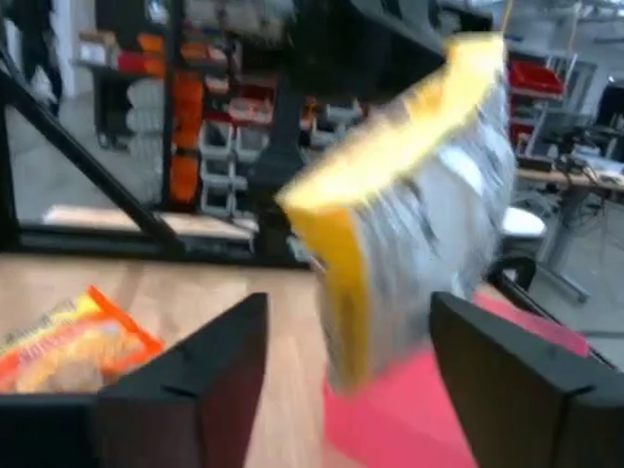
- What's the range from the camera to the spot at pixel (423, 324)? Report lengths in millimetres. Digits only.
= 119
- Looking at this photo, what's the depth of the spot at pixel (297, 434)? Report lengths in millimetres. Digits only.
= 353
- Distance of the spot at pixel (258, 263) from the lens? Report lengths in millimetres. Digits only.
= 614
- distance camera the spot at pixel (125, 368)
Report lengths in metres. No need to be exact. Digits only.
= 0.36
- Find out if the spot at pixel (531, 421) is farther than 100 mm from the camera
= no
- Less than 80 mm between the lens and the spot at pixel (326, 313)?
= no
